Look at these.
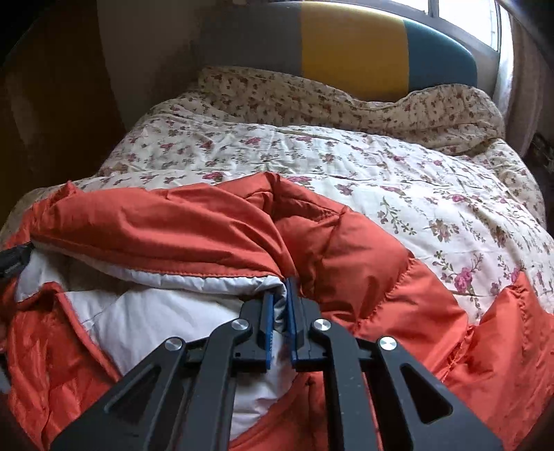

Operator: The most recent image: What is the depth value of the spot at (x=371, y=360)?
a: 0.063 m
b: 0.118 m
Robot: a
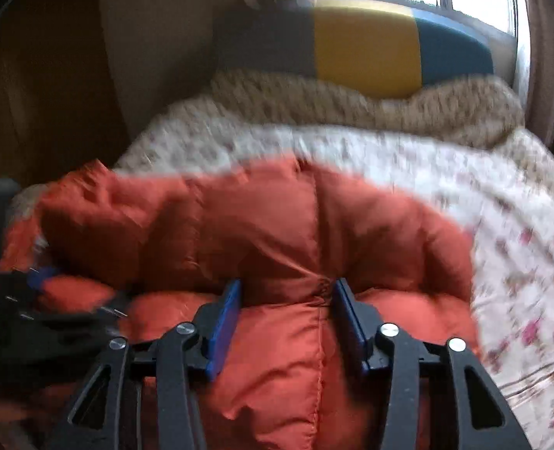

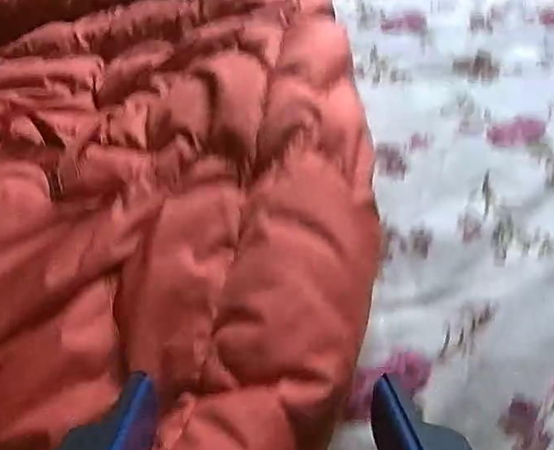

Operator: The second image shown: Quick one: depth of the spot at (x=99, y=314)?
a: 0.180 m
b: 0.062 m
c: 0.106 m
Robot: c
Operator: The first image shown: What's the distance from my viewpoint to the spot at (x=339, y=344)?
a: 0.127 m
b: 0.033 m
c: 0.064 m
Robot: c
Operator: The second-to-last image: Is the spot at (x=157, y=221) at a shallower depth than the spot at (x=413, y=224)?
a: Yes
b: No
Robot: b
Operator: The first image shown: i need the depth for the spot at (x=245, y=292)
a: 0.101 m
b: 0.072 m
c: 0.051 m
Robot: a
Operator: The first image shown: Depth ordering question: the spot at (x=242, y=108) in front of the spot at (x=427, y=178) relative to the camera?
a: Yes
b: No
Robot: b
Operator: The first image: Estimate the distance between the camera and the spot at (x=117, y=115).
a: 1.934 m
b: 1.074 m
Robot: b
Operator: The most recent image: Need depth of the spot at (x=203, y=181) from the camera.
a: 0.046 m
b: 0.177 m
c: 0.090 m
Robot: b
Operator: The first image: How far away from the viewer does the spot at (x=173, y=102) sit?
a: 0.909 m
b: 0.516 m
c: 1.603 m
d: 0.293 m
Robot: b
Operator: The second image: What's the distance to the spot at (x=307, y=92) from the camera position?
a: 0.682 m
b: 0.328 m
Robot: a
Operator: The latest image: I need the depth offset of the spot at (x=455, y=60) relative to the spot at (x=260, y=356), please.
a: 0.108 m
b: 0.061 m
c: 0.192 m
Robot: a
